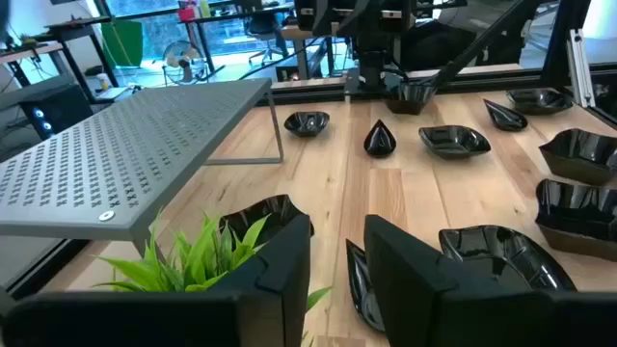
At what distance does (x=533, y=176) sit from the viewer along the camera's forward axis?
0.398 meters

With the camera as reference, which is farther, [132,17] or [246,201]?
[132,17]

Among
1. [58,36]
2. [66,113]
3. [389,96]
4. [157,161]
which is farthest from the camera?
[58,36]

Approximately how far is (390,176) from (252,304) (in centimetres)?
41.9

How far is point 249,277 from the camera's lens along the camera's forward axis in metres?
0.064

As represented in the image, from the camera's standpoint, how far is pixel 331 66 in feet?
9.625

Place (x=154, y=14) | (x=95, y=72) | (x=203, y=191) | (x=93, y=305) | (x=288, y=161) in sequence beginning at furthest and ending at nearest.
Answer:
(x=154, y=14)
(x=95, y=72)
(x=288, y=161)
(x=203, y=191)
(x=93, y=305)

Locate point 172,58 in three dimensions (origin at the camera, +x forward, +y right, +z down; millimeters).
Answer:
(4122, -1838, -1570)

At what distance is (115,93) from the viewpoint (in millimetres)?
3631

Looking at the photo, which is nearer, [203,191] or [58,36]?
[203,191]

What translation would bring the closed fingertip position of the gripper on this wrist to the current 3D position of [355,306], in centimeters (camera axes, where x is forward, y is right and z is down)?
(15.9, 2.8, 9.3)

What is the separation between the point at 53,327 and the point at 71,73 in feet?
14.671

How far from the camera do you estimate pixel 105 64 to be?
3.723 meters

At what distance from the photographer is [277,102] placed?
0.753m

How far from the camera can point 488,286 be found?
0.060 metres

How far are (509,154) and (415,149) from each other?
0.131 metres

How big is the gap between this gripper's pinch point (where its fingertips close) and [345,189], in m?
0.322

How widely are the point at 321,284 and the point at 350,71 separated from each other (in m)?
0.607

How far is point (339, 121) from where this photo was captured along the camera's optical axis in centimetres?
62.2

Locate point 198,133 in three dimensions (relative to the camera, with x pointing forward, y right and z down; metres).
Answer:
(0.312, -0.112, -0.043)

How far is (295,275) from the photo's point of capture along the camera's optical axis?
7.1cm

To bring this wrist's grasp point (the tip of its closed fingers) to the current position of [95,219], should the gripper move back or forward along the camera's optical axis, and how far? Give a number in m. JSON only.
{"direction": "forward", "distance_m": 0.095}

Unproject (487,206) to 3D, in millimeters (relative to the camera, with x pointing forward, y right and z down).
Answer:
(363, 207, 35)

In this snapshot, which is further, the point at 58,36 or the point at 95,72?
the point at 95,72

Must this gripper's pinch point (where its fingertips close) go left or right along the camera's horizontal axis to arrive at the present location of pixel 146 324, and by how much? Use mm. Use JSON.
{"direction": "left", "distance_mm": 29}

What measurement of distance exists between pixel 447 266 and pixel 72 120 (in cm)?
364.5

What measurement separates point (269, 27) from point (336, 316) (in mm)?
3836
